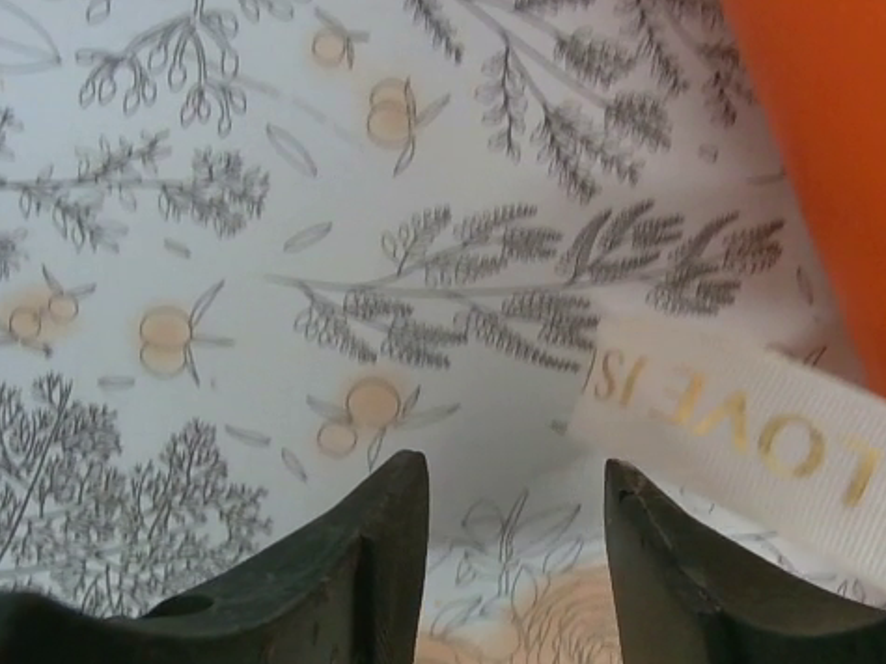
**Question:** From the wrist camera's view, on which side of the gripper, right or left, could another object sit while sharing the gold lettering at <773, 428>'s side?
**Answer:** Right.

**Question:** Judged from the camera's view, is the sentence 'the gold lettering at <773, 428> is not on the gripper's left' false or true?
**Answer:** True.

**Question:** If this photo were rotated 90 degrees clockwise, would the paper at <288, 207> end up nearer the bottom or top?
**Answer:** Top.

